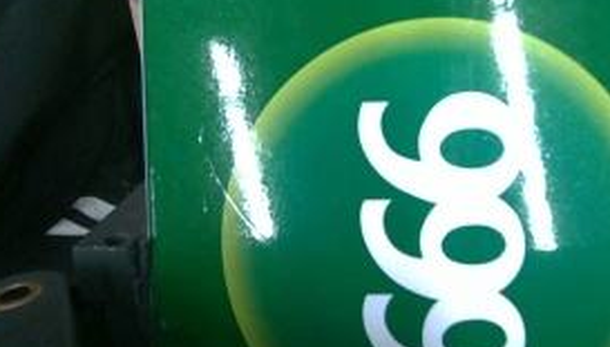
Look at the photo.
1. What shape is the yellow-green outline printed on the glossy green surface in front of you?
Round, like a circle
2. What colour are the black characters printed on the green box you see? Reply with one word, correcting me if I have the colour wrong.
White
3. distance from camera to the green box at pixel (434, 153), in metres?
About 0.062 m from the camera.
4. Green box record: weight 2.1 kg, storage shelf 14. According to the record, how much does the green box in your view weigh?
2.1 kg
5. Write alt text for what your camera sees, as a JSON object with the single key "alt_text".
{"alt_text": "A shiny green box with large white characters inside a yellow-green ring, next to dark objects"}
